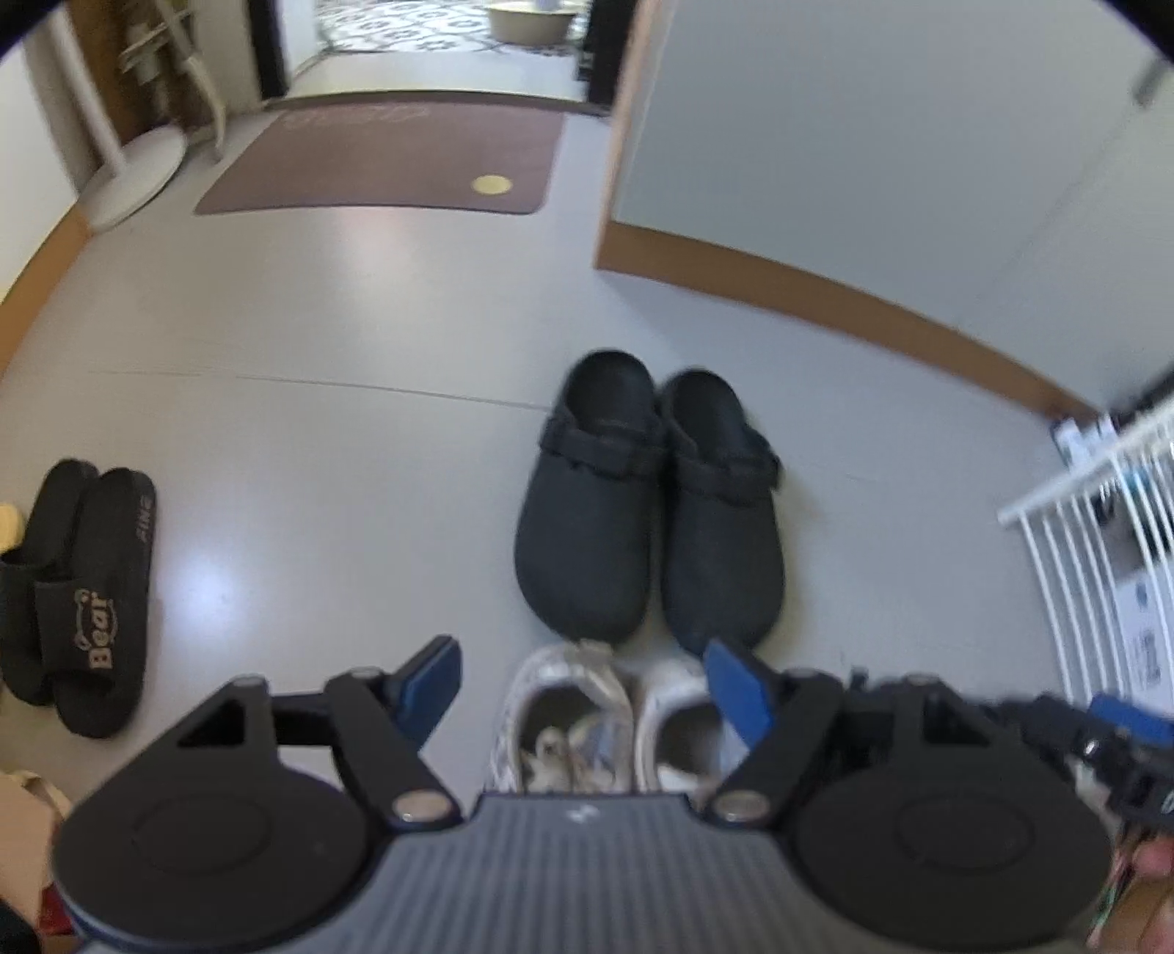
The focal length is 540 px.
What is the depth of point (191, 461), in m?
0.468
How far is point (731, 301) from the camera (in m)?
0.660
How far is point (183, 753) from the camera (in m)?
0.062
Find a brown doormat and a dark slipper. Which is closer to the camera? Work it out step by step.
Brown doormat: pixel (478, 157), depth: about 71.8 cm
Dark slipper: pixel (585, 528), depth: about 43.5 cm
Compare the depths: 43.5 < 71.8
Closer: dark slipper
